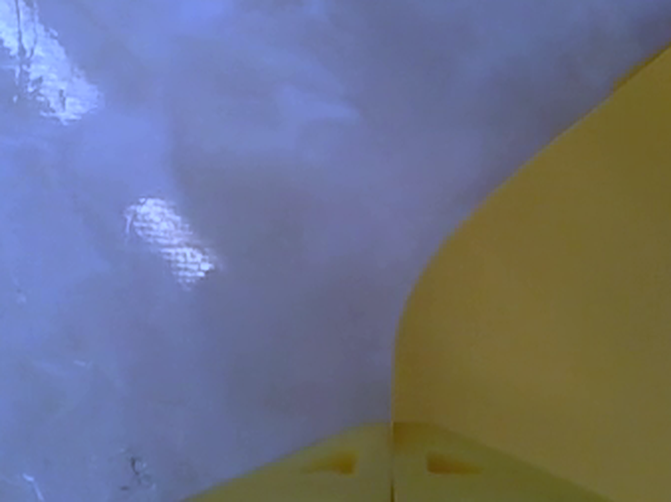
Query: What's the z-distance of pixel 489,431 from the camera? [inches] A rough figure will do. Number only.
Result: 5
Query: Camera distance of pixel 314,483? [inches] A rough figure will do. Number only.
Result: 3
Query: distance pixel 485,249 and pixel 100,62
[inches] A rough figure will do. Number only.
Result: 3
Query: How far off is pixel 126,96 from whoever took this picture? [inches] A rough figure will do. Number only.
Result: 5
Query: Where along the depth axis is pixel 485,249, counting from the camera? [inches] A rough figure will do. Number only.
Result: 6
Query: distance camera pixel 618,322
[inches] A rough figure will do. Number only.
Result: 6
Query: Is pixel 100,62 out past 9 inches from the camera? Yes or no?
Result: No.
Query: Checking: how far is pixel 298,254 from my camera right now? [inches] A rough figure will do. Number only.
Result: 5
